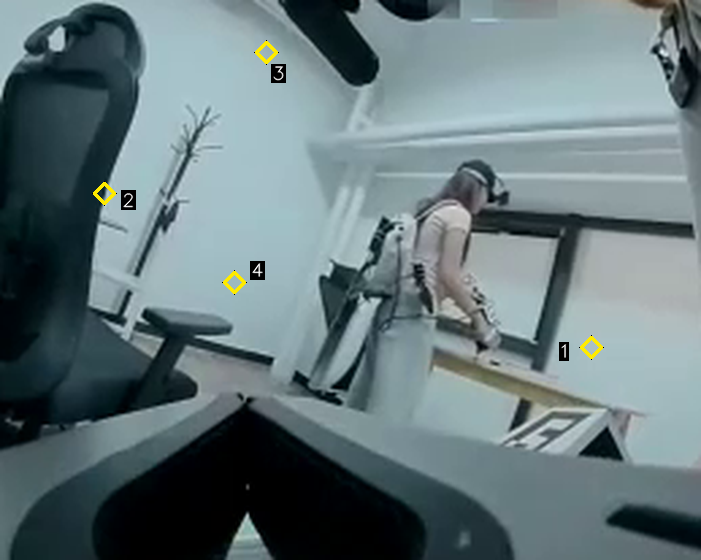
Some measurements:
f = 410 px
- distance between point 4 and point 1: 2.5m
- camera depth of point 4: 3.2m
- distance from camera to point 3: 3.0m
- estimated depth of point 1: 2.5m
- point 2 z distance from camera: 0.6m
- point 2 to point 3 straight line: 3.1m
